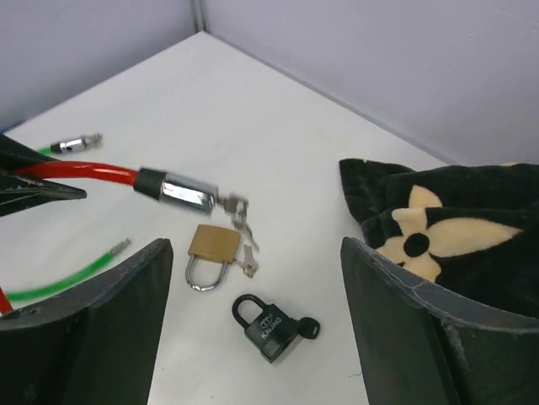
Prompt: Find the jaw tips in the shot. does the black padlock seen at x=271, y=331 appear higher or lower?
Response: The black padlock seen at x=271, y=331 is lower in the shot.

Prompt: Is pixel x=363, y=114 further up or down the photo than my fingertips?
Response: Pixel x=363, y=114 is further up in the photo.

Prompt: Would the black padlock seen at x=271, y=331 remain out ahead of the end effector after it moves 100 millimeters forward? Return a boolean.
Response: False

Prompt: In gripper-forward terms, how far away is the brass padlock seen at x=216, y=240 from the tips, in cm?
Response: Around 21.2 centimeters forward.

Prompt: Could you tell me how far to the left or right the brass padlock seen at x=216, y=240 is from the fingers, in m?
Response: My estimate is 0.063 meters left.

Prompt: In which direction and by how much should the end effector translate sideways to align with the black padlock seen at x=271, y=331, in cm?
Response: Something like 1.4 centimeters right.

